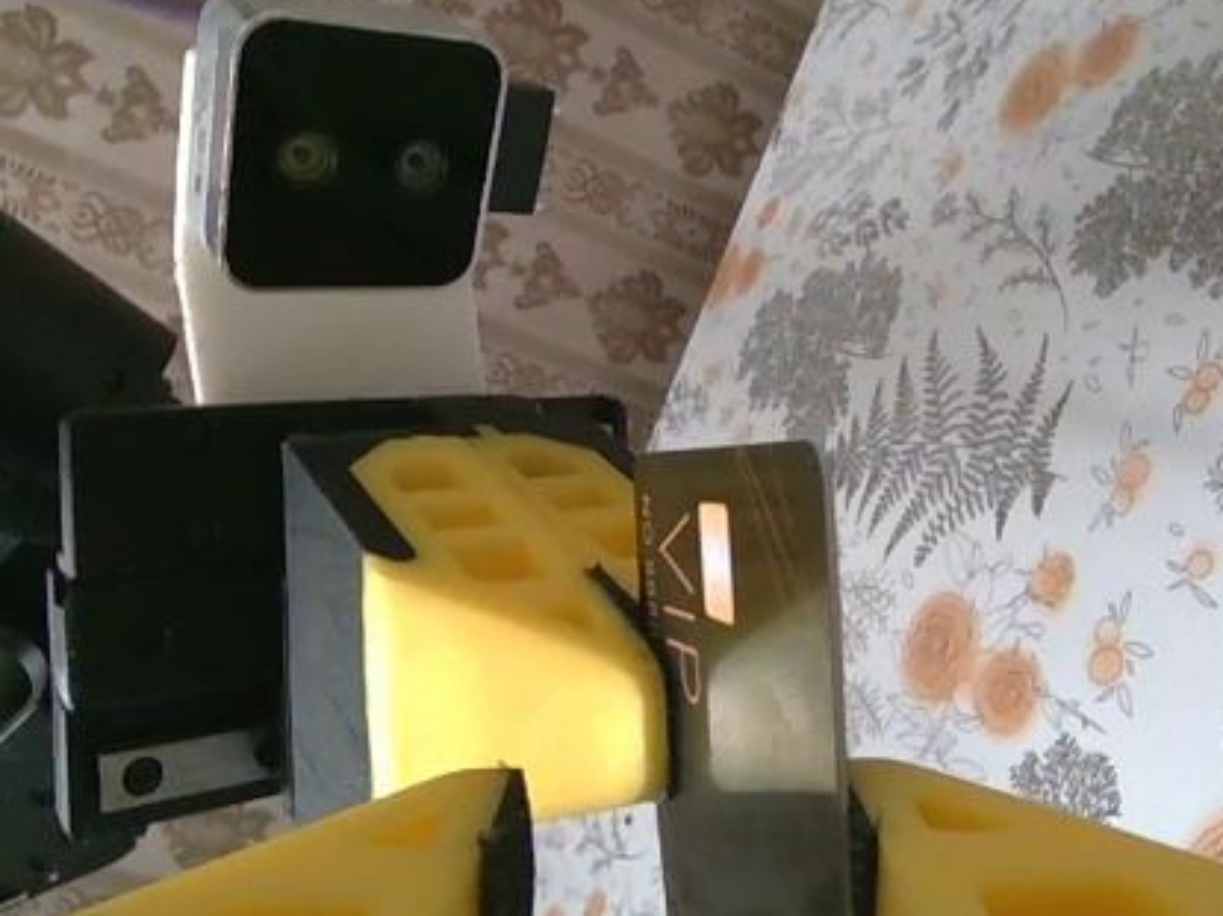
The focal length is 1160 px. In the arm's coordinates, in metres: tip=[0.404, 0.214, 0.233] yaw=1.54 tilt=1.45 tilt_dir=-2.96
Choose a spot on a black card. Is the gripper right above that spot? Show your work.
Black card: pixel (735, 519)
Going straight down, the gripper lands at: (713, 827)
Gap right in the picture: about 0.018 m
Gap up in the picture: about 0.016 m
Picture right, in the arm's axes = (cos(yaw), sin(yaw)) = (cos(1.54), sin(1.54)) = (0.031, 1.000)
Picture up, in the arm's axes = (-sin(yaw), cos(yaw)) = (-1.000, 0.031)
Move = gap right * picture right + gap up * picture up = 0.018 * (0.031, 1.000) + 0.016 * (-1.000, 0.031) = (-0.015, 0.018) m
New position = tip + move = (0.404, 0.214) + (-0.015, 0.018) = (0.389, 0.232) m
Length of the move = sqrt((-0.015)^2 + 0.018^2) = 0.023 m
Lined up (within 0.02 m)? 0.023 >= 0.02, so no
